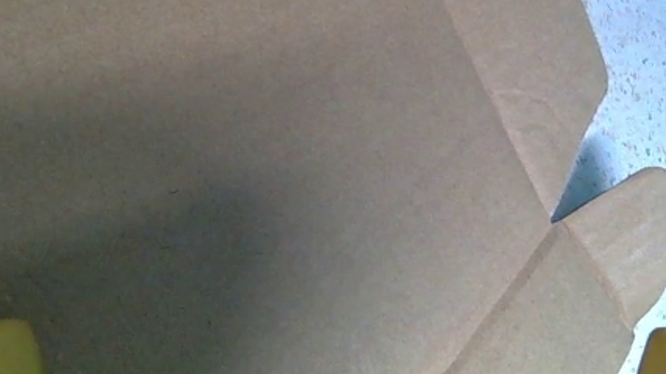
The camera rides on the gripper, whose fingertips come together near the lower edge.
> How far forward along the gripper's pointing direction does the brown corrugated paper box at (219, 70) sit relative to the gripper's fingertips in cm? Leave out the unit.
5.7
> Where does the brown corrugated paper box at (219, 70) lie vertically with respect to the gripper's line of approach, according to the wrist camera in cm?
up: 2.5
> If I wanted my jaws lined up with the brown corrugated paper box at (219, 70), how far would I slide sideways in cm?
left: 2.6
